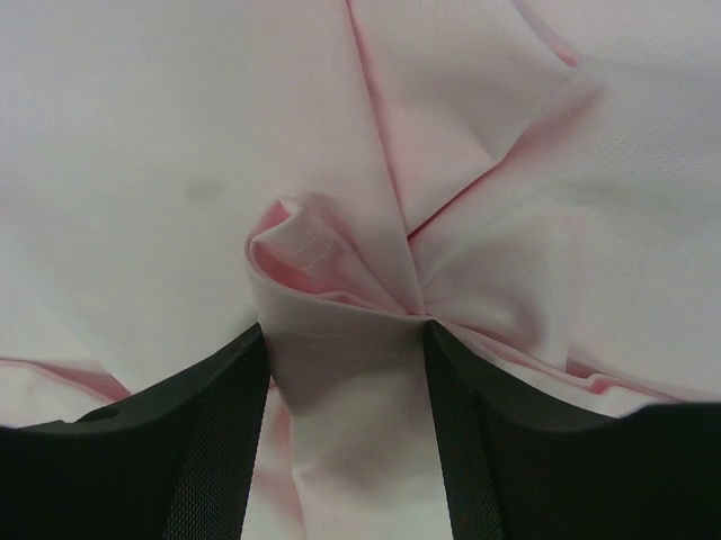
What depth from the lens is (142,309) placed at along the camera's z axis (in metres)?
0.17

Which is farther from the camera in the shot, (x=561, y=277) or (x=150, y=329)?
(x=150, y=329)

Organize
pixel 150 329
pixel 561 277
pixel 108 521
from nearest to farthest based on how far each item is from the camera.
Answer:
pixel 108 521 → pixel 561 277 → pixel 150 329

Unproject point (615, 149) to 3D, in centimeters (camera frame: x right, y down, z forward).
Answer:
(7.5, -3.7, 13.0)

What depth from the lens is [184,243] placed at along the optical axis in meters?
0.16

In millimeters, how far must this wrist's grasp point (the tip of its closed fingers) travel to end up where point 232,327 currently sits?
46

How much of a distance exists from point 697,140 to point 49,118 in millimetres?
206

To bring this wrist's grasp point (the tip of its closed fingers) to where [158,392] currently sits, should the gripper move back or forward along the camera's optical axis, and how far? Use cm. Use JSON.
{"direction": "back", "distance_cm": 6.0}

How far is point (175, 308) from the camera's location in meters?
0.17

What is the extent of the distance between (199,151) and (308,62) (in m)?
0.05

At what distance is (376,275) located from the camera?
0.14m

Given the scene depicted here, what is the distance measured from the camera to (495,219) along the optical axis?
5.36 inches

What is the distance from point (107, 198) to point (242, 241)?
0.169 feet

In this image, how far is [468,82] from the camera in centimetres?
12.1

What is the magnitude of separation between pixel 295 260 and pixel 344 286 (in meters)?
0.02

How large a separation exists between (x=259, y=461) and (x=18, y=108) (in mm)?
156

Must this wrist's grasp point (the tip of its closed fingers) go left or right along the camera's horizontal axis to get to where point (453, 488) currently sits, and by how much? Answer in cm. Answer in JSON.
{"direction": "right", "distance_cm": 2.7}

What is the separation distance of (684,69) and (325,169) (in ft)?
0.34

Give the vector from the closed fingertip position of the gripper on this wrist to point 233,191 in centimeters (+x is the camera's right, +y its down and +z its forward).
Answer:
(-3.8, -4.7, 0.0)

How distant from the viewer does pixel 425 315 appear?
0.14m

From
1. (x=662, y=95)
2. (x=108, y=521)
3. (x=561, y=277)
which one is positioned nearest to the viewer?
(x=108, y=521)

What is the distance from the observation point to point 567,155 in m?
0.13

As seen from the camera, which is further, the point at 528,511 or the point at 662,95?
the point at 662,95

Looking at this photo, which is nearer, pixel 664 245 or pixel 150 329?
pixel 664 245

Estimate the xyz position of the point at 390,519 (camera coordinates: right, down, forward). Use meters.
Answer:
(0.010, 0.091, 0.162)

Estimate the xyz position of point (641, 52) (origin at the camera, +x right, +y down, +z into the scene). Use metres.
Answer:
(0.077, -0.061, 0.122)

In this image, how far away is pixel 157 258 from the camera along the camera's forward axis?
0.528ft
